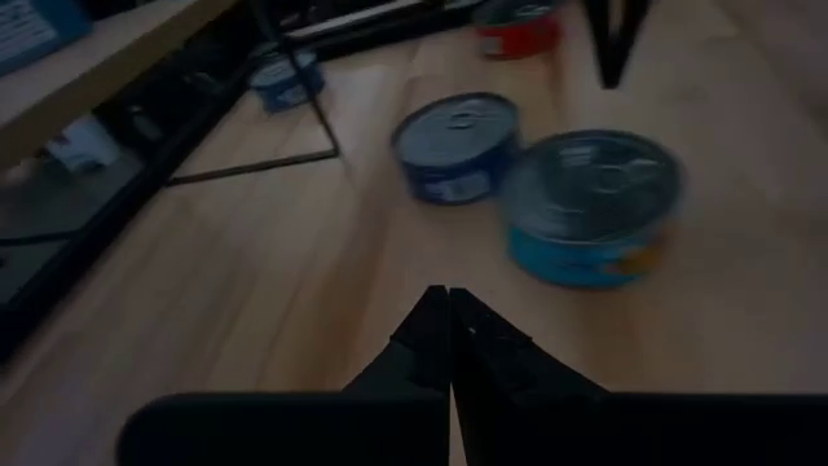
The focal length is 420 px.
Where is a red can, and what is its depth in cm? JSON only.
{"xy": [515, 23], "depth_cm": 36.8}
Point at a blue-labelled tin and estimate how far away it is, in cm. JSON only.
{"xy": [456, 141], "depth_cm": 26.2}
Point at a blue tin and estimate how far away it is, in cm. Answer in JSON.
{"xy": [274, 79], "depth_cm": 44.7}
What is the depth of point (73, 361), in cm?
27.6
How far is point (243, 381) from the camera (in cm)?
22.1
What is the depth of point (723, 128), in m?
0.245
